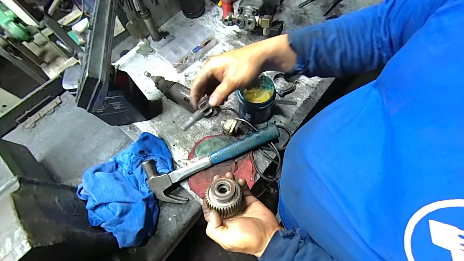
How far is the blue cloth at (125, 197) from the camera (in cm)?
46.2
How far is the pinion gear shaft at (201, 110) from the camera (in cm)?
38.2
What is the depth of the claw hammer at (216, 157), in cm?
48.5
